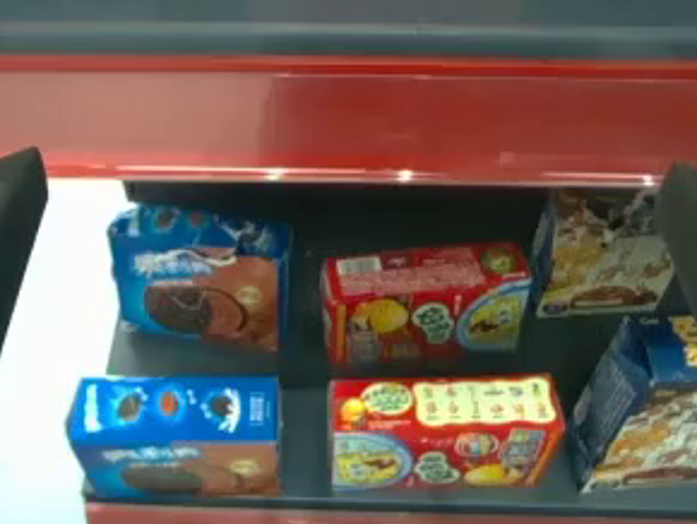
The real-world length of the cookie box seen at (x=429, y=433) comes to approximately 144mm.
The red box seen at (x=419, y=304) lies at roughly 551mm from the camera.
